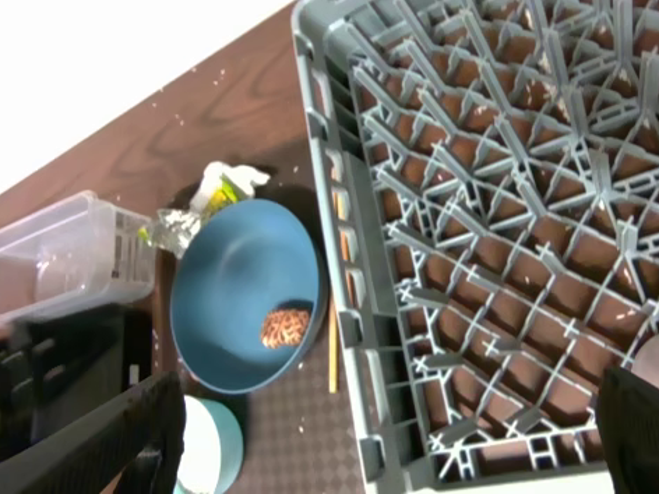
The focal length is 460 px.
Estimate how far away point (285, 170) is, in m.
0.55
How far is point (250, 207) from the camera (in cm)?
50.0
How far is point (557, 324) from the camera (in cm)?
37.4
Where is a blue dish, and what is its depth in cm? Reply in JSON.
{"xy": [250, 271], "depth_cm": 53.5}
